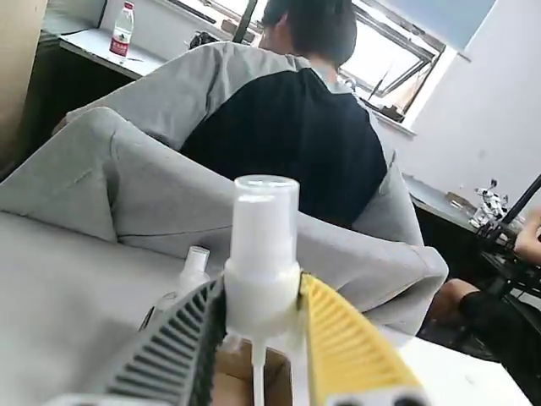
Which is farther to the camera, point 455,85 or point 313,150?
point 455,85

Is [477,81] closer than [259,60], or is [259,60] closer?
[259,60]

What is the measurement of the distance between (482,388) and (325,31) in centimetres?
65.8

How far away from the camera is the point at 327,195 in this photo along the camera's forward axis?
24.61 inches

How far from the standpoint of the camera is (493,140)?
2640 millimetres

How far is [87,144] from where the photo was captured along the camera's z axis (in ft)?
1.459

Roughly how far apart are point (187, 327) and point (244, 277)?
0.085ft

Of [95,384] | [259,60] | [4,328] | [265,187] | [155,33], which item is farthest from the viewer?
[155,33]

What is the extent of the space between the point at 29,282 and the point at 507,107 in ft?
9.572

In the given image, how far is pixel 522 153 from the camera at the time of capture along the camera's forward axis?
2.679 m

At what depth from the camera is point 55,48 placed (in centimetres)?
142.3

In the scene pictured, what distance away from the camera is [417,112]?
2563 mm

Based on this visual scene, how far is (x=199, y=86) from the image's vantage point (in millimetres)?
558

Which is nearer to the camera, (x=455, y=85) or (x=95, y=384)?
(x=95, y=384)

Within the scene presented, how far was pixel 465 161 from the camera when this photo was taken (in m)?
2.692

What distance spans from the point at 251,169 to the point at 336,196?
0.499 feet

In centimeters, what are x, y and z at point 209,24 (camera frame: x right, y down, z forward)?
(-35.6, -103.9, 218.9)

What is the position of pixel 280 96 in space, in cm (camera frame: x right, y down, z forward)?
(1.3, -16.9, 58.8)

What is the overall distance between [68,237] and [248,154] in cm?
27.0

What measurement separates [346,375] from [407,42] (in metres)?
2.595

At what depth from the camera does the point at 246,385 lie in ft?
1.288

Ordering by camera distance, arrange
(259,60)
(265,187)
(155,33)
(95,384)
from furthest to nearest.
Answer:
(155,33) > (259,60) > (265,187) > (95,384)

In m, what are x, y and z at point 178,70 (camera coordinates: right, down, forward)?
(-0.133, -0.194, 0.549)
